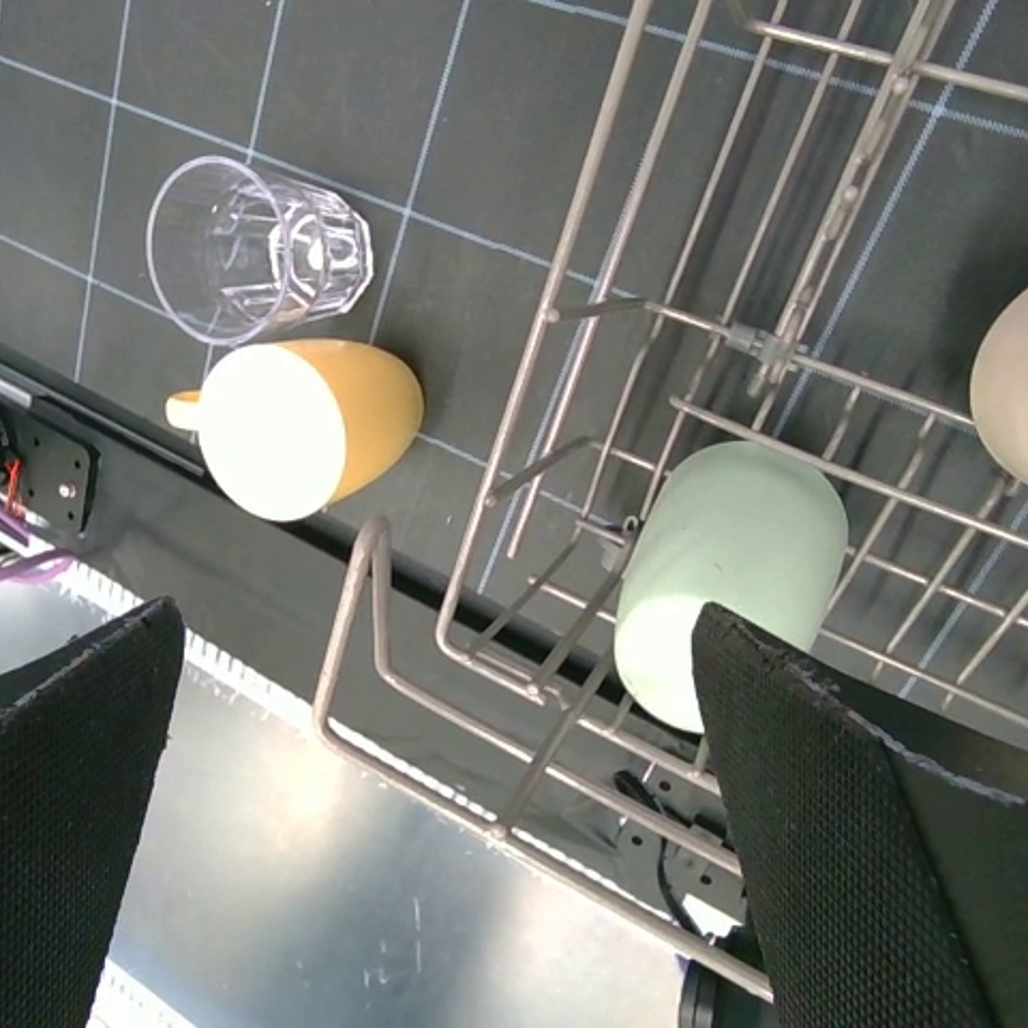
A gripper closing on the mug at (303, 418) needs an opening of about 0.104 m.
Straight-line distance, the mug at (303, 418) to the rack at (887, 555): 0.269 m.
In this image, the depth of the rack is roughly 0.375 m.
